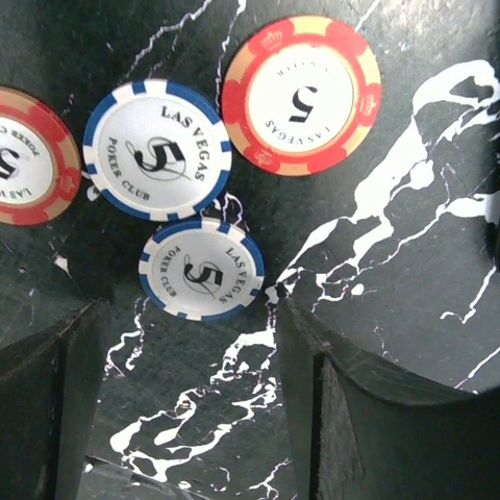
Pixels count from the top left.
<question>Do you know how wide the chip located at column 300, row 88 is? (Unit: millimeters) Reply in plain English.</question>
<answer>The width of the chip located at column 300, row 88 is 39 mm.</answer>
